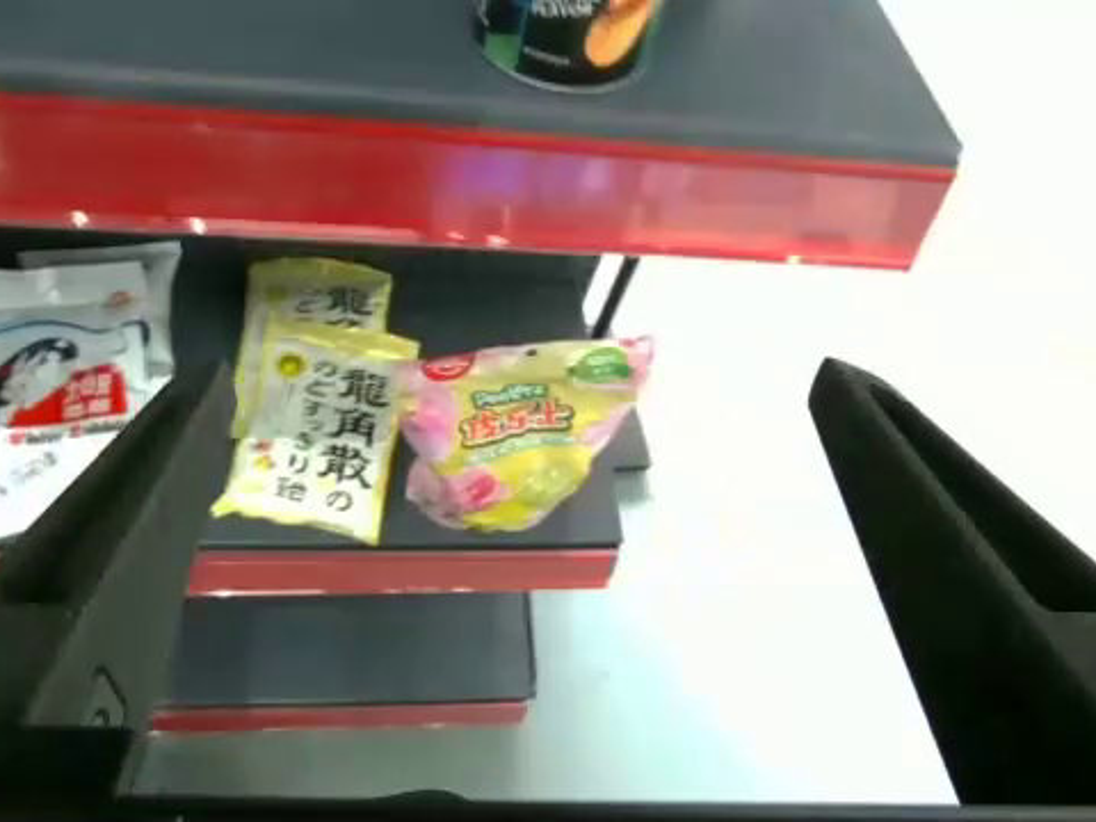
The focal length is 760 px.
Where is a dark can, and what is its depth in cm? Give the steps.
Pixel: (567, 44)
Endpoints: (482, 45), (647, 45)
Size in pixels = 647 − 482 = 165 px
Actual size ≈ 5.6 cm
Depth = focal length × actual size / size in pixels = 760 × 5.6 / 165 = 25.8 cm
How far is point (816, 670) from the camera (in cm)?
116.3
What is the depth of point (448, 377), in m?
0.498
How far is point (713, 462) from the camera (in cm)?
130.8
